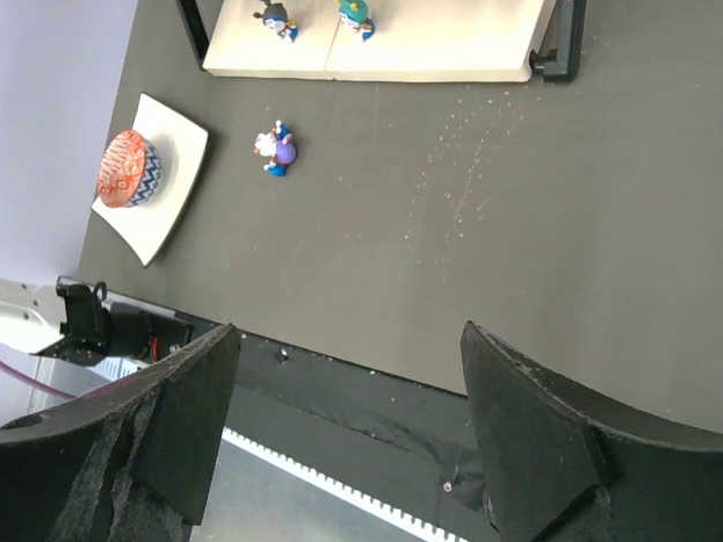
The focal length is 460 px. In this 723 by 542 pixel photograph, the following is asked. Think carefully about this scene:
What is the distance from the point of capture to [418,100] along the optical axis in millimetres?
468

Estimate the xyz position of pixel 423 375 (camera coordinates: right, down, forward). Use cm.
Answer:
(5.7, 9.7, 42.1)

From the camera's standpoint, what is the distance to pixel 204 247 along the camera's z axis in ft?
2.027

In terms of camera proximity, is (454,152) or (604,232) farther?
(454,152)

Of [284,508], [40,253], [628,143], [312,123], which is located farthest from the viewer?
[40,253]

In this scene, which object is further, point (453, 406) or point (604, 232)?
point (453, 406)

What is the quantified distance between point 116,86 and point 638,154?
2.911ft

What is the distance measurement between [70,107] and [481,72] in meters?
0.747

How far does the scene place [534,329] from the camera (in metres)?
0.375

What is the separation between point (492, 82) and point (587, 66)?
0.082 meters

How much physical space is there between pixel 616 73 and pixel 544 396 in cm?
37.9

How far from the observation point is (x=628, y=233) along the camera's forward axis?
0.348m

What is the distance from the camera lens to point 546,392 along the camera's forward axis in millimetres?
90

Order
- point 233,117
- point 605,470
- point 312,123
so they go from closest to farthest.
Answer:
point 605,470
point 312,123
point 233,117

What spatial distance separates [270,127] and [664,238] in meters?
0.451

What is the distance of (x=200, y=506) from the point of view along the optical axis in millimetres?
113

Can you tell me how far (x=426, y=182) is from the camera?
0.450m

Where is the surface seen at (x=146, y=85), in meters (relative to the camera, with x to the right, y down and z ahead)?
(-0.365, -0.315, 0.766)

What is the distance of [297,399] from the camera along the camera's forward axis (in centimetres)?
49.1

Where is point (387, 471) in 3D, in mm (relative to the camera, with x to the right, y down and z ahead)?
(24, 187, 422)

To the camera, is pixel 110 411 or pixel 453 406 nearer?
pixel 110 411

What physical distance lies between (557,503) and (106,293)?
74.5 centimetres

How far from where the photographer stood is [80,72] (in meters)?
0.804
